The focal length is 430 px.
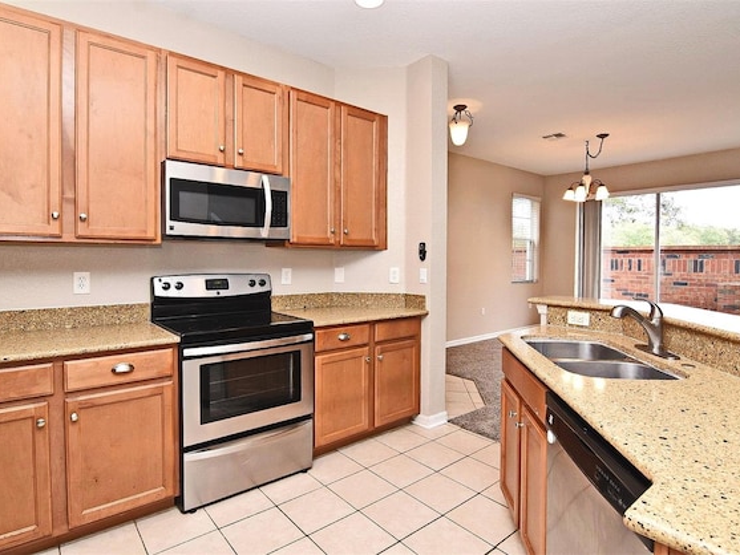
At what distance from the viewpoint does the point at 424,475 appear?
2.49m

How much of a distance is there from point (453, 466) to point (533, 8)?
280 cm

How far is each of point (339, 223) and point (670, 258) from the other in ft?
17.9

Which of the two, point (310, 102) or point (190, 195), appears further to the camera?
point (310, 102)

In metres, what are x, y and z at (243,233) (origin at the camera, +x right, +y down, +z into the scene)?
(-0.77, -0.27, 2.61)

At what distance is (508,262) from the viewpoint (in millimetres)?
6826

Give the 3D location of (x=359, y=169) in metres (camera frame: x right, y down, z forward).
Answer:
(-0.08, -0.80, 3.18)

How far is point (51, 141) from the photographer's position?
79.2 inches

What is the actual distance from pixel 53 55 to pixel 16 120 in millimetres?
363

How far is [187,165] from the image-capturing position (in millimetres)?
2375

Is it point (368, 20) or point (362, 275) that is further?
point (362, 275)

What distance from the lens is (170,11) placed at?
2.63 metres

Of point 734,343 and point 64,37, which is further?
point 64,37

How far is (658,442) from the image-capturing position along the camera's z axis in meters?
0.96

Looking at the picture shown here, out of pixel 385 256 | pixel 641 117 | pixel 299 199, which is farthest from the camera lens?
pixel 641 117

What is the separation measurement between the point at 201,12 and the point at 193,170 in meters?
1.07

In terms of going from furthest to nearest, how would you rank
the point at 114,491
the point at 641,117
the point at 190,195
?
the point at 641,117, the point at 190,195, the point at 114,491

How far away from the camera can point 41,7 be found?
2215 millimetres

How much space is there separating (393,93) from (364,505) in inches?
113

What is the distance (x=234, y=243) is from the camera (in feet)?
9.63

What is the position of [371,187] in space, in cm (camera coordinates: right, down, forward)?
(1, -68, 325)

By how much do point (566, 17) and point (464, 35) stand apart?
62 centimetres

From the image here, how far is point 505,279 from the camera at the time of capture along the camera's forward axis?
682 centimetres
